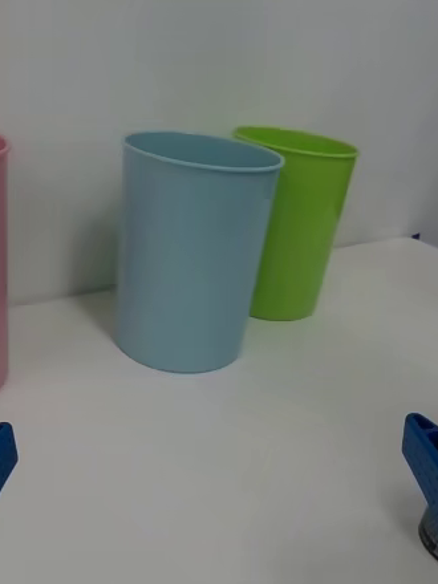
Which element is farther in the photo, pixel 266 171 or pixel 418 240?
pixel 418 240

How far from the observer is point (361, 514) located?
39.4cm

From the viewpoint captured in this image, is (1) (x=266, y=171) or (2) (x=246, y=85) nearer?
(1) (x=266, y=171)

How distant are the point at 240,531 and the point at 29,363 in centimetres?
26.0

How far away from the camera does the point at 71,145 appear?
0.554m

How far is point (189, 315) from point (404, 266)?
540 millimetres

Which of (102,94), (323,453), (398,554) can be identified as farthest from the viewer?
(102,94)

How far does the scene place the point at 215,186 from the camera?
433 millimetres

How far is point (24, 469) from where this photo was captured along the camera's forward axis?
1.263 ft

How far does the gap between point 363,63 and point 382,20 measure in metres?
0.064

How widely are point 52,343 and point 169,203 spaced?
20.7 cm

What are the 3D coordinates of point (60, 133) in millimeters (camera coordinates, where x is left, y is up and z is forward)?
(166, 166, 542)

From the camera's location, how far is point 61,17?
0.493 m

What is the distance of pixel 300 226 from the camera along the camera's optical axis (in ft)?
1.972

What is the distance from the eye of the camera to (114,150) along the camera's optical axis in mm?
589

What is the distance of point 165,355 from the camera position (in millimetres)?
517

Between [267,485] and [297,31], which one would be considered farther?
[297,31]

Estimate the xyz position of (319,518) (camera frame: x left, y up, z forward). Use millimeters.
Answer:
(-74, -167, 386)

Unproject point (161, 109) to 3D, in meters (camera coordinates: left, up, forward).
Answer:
(0.067, 0.211, 0.599)

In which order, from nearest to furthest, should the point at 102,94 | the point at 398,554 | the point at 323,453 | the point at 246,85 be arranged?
the point at 398,554
the point at 323,453
the point at 102,94
the point at 246,85

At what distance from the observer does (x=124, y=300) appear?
52.3 cm

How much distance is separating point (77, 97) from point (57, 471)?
36.8cm

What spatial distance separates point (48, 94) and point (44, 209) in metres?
0.121
